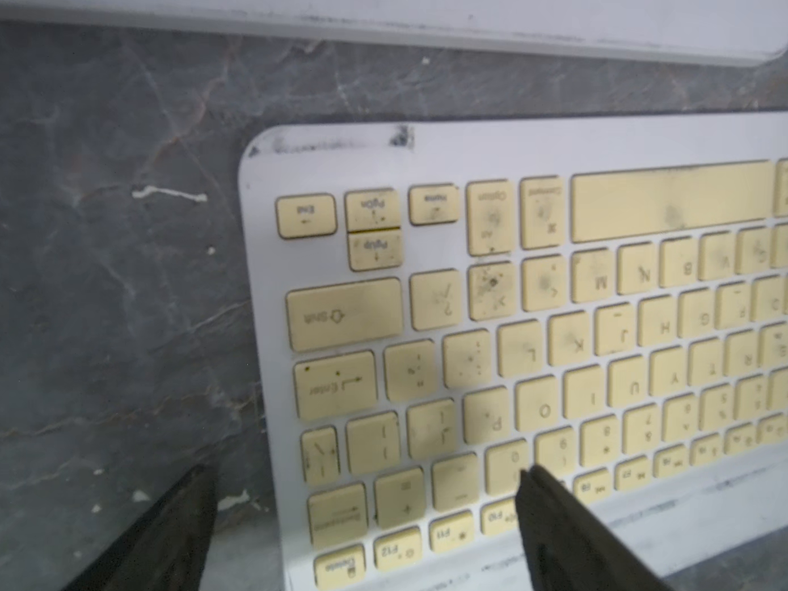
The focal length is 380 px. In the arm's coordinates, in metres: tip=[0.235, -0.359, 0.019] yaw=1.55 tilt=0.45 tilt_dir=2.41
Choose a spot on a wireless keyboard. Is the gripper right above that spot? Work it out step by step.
Wireless keyboard: at (589, 297)
Where the gripper would land: (360, 458)
Offset right in the image ≈ 0.072 m
Offset up in the image ≈ 0.038 m
Image right, in the arm's axes = (cos(yaw), sin(yaw)) = (cos(1.55), sin(1.55)) = (0.021, 1.000)
Image up, in the arm's axes = (-sin(yaw), cos(yaw)) = (-1.000, 0.021)
Move = offset right × image right + offset up × image up = 0.072 × (0.021, 1.000) + 0.038 × (-1.000, 0.021) = (-0.036, 0.073) m
Goal = tip + move = (0.235, -0.359) + (-0.036, 0.073) = (0.199, -0.286) m
Distance to move = √((-0.036)² + 0.073²) = 0.081 m
Lined up (within 0.02 m)? 0.081 ≥ 0.02, so no
